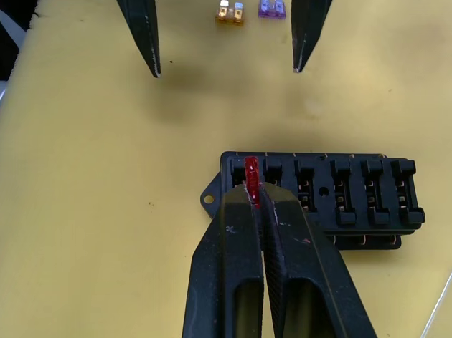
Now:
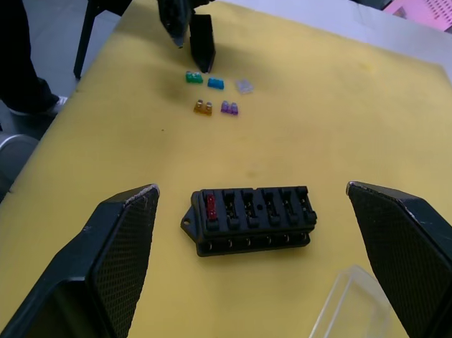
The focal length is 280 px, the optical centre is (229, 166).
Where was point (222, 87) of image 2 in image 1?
out of view
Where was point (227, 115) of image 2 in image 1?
[268, 21]
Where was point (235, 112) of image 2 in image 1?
[282, 15]
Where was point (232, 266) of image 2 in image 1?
hidden
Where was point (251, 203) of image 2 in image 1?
[310, 184]
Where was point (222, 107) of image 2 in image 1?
[260, 7]
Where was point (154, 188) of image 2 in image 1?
on the gripper
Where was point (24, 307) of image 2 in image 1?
on the gripper
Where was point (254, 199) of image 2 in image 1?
[316, 178]
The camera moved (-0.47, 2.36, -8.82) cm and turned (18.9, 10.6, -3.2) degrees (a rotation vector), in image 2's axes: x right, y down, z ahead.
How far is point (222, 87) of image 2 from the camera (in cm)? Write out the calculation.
Match in image 1: out of view, so can't triangulate
Depth by eye ~ 31.8 cm
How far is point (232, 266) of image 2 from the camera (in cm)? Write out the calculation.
Match in image 1: hidden, so can't triangulate
Depth by eye ~ 21.1 cm
